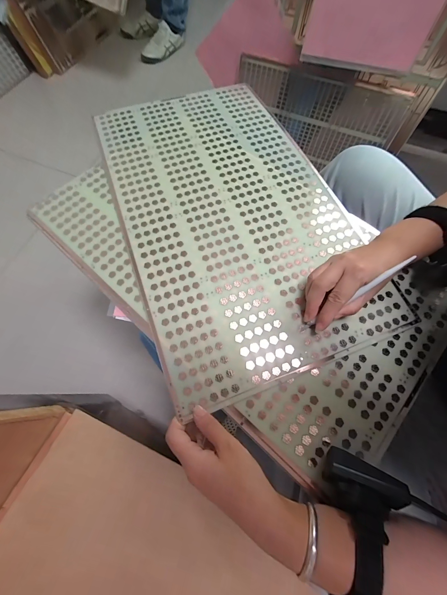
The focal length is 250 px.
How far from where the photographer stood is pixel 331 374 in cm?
31.0

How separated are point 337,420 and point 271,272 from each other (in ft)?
0.65

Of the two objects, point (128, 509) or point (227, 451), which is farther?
point (128, 509)

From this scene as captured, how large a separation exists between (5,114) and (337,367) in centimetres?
161.6

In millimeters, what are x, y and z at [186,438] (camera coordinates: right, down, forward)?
(-39, 149, 270)

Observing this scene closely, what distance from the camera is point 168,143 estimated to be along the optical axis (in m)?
0.45

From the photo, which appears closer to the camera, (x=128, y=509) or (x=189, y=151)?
(x=128, y=509)

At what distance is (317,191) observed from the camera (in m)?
0.41

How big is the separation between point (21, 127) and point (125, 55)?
59.4cm

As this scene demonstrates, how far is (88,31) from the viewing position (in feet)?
3.90

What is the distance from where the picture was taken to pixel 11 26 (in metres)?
1.02

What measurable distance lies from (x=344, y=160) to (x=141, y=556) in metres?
0.65

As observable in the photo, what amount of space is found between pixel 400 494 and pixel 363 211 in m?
0.39

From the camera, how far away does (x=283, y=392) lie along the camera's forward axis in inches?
11.91

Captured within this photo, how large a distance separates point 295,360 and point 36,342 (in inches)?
27.18

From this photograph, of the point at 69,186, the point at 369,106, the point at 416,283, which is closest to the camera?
the point at 416,283

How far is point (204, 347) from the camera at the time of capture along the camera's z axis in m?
0.32

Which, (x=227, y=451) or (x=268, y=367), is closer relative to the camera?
(x=227, y=451)

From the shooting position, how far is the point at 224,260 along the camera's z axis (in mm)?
361

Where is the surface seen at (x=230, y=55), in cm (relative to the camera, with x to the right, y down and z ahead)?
(1.6, -56.5, 59.3)

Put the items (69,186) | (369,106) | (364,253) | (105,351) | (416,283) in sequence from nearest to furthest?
1. (364,253)
2. (416,283)
3. (69,186)
4. (369,106)
5. (105,351)

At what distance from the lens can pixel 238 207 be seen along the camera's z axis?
396mm

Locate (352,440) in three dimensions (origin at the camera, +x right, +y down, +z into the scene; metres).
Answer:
(0.145, 0.161, 0.286)
